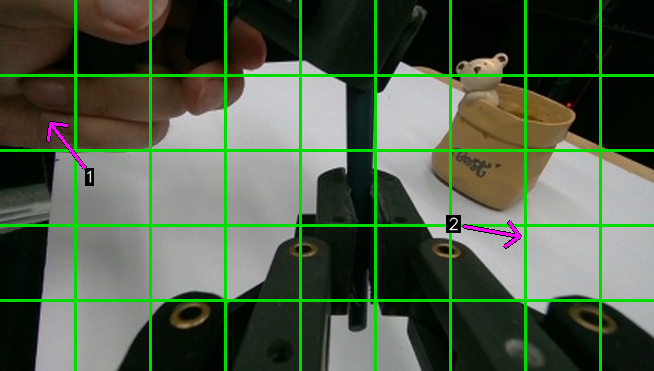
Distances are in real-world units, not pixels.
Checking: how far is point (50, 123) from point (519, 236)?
Around 280 mm, point to point.
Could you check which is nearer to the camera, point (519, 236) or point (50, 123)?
Point (50, 123) is closest.
